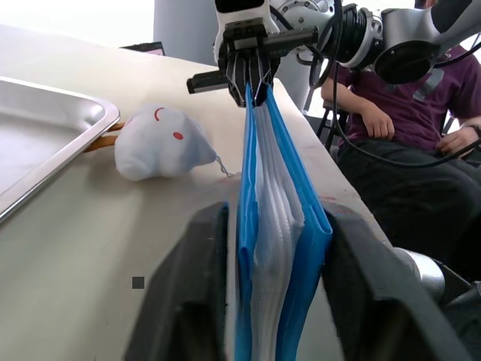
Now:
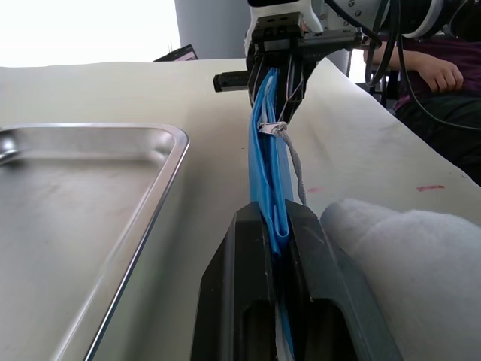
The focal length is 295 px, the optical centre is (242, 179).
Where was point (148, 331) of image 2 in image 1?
[17, 268]
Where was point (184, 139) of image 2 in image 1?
[115, 113]
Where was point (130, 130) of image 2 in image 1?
[63, 96]
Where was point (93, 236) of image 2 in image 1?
out of view
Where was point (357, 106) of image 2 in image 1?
[290, 125]
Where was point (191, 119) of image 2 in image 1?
[132, 103]
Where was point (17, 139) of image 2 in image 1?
out of view
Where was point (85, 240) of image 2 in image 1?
out of view
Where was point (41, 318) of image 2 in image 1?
out of view
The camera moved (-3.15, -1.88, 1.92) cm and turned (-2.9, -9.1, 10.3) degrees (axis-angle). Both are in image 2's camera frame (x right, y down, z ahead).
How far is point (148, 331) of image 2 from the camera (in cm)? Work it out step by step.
In image 1: (17, 268)
Lens distortion: small
Without the rotation = (17, 268) rotated by (2.9, 9.1, -10.3) degrees = (102, 275)
Shift in y = 275 - 331 = -56 px
Pixels from centre = 275 - 179 = 96 px
Depth = (focal length · move down - pixels from centre · move ahead) / shift = (295 · (-1.88) - 96 · 1.92) / (-56) = (-554.6 - 184.32) / (-56) = -738.92 / (-56) = 13.2 cm
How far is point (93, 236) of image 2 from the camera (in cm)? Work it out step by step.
In image 1: out of view, so can't triangulate
Depth by eye ≈ 19.2 cm
